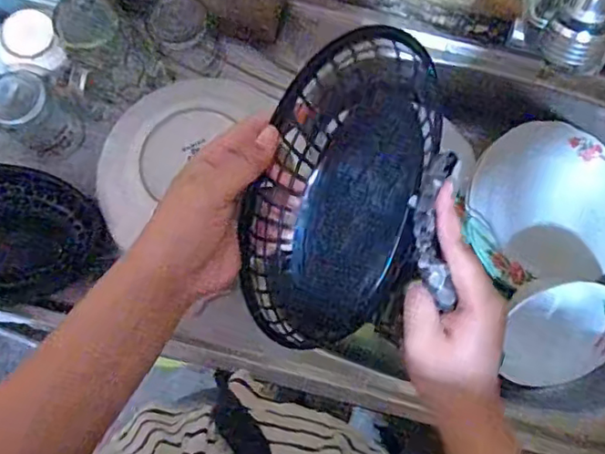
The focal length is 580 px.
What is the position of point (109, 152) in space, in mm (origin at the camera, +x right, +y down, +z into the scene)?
(-190, -73, 582)

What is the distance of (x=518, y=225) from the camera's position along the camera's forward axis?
0.688 meters

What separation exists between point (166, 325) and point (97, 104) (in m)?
0.332

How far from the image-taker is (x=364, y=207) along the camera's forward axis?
356 millimetres

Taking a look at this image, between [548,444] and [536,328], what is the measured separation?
0.146m

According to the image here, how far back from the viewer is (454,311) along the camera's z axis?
1.168ft

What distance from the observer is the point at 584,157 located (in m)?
0.692

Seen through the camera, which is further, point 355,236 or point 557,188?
point 557,188

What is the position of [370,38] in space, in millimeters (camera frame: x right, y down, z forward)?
(40, -109, 334)

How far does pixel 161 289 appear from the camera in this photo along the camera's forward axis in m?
0.357

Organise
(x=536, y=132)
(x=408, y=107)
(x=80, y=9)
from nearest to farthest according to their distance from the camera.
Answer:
(x=408, y=107)
(x=80, y=9)
(x=536, y=132)

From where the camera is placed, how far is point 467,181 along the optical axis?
674 mm

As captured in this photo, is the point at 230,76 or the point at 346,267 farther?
the point at 230,76

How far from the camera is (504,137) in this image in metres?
0.681

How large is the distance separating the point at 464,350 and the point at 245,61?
42.9 cm

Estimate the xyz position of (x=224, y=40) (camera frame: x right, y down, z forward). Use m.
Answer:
(-0.084, -0.203, 0.635)

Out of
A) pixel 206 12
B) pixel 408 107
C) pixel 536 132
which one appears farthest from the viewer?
pixel 536 132

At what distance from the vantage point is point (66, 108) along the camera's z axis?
0.597 meters

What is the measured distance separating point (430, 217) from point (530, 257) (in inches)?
14.57

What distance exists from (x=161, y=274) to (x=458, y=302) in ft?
0.601

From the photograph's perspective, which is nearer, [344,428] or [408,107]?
[408,107]

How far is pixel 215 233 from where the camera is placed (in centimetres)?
35.8

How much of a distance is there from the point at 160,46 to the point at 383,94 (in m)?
0.342
